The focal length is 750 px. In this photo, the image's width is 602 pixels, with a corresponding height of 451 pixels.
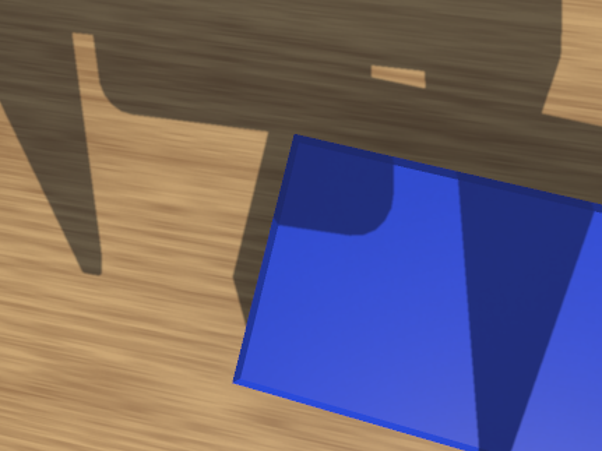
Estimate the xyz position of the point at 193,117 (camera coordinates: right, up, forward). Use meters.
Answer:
(-0.022, 0.022, 0.154)

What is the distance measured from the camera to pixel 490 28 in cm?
14.6

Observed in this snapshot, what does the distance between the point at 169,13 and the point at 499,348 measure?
0.304 feet

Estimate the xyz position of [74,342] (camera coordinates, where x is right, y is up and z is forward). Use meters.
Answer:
(-0.048, -0.025, 0.157)

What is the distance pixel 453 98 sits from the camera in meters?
0.15

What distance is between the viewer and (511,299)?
123 mm

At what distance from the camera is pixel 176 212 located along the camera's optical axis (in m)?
0.15

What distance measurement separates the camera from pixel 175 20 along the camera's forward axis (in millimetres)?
155

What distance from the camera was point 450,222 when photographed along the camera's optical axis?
0.408 ft

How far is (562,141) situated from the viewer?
0.14m

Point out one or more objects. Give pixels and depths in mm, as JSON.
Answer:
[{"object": "block", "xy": [495, 323], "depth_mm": 123}]

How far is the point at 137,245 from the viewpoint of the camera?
0.509ft

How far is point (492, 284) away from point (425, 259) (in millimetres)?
11
